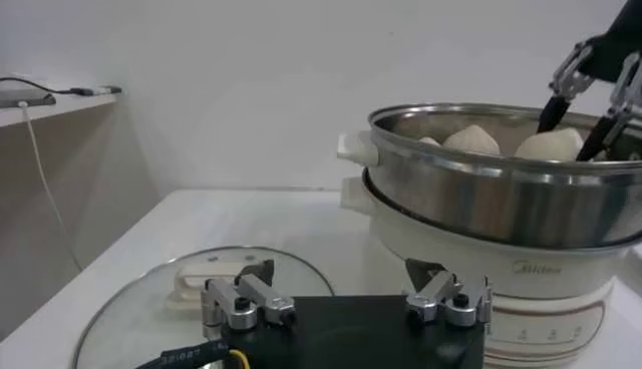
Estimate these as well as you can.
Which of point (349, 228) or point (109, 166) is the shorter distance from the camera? point (349, 228)
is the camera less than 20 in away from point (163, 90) no
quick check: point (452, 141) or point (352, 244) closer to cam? point (452, 141)
